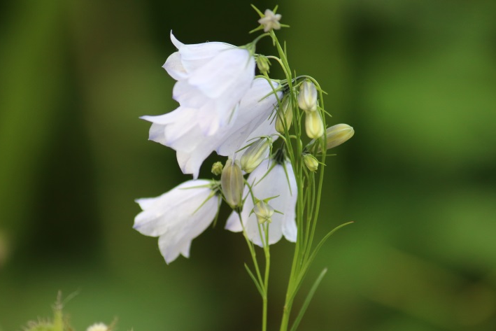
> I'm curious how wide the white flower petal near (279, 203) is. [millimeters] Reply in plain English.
I'd say 12 millimetres.
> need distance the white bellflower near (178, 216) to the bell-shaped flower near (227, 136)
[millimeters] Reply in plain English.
~31 millimetres
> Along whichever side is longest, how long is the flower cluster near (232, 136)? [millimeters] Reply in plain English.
My estimate is 54 millimetres.
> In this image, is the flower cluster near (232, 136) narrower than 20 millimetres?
No
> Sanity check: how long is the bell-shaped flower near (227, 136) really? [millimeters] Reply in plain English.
Looks like 28 millimetres.
